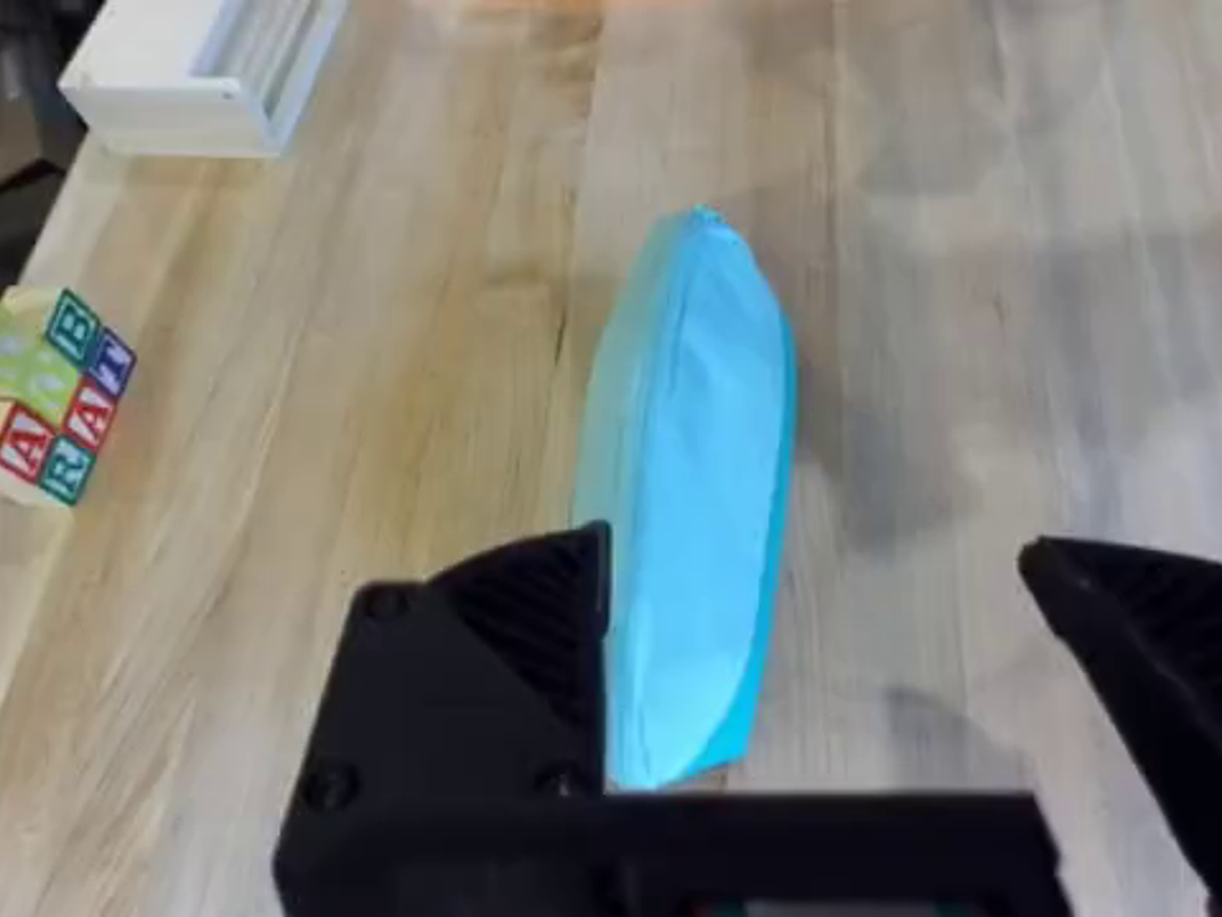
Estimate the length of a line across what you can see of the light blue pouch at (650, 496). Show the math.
Real span ≈ 8.5 cm
Edges: (575, 487), (782, 513)
Span in pixels = √((782 − 575)² + (513 − 487)²) = 209 px
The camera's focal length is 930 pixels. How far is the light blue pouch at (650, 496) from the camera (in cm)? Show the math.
Distance = focal length × real span ÷ span in pixels = 930 × 8.5 ÷ 209 = 37.8 cm
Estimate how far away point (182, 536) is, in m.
0.439
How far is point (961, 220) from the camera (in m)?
0.465
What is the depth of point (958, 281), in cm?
44.9
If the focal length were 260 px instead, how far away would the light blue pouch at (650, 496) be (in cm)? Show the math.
Distance = focal length × real span ÷ span in pixels = 260 × 8.5 ÷ 209 = 10.6 cm
